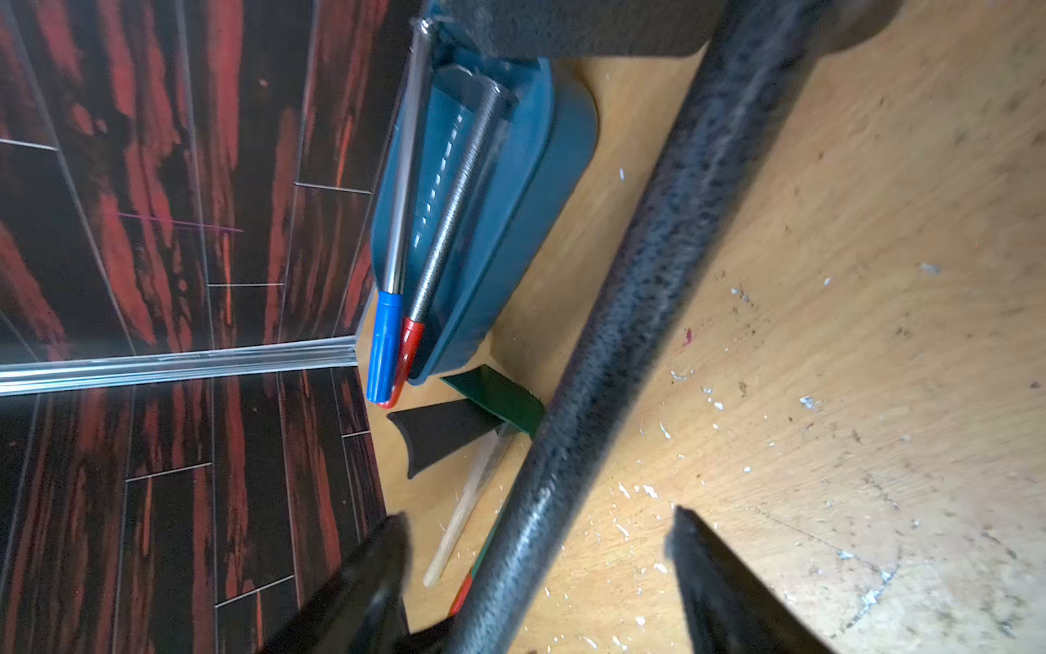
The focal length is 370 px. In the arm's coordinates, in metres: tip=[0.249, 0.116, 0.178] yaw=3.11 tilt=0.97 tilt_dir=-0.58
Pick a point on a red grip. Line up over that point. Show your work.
Red grip: pixel (412, 328)
Going straight down, the gripper lands at: (773, 419)
Gap right in the image ≈ -0.315 m
Gap up in the image ≈ 0.039 m
Image right, in the arm's axes = (cos(yaw), sin(yaw)) = (cos(3.11), sin(3.11)) = (-1.000, 0.032)
Image up, in the arm's axes = (-sin(yaw), cos(yaw)) = (-0.032, -1.000)
Move = gap right × image right + gap up × image up = -0.315 × (-1.000, 0.032) + 0.039 × (-0.032, -1.000) = (0.314, -0.049) m
New position = tip + move = (0.249, 0.116) + (0.314, -0.049) = (0.563, 0.067) m
Distance to move = √(0.314² + (-0.049)²) = 0.318 m
Lined up already (within 0.02 m)? 0.318 ≥ 0.02, so no
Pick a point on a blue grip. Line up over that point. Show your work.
Blue grip: pixel (390, 303)
Going straight down, the gripper lands at: (773, 419)
Gap right in the image ≈ -0.310 m
Gap up in the image ≈ 0.063 m
Image right, in the arm's axes = (cos(yaw), sin(yaw)) = (cos(3.11), sin(3.11)) = (-1.000, 0.032)
Image up, in the arm's axes = (-sin(yaw), cos(yaw)) = (-0.032, -1.000)
Move = gap right × image right + gap up × image up = -0.310 × (-1.000, 0.032) + 0.063 × (-0.032, -1.000) = (0.308, -0.073) m
New position = tip + move = (0.249, 0.116) + (0.308, -0.073) = (0.557, 0.043) m
Distance to move = √(0.308² + (-0.073)²) = 0.317 m
Lined up already (within 0.02 m)? 0.317 ≥ 0.02, so no
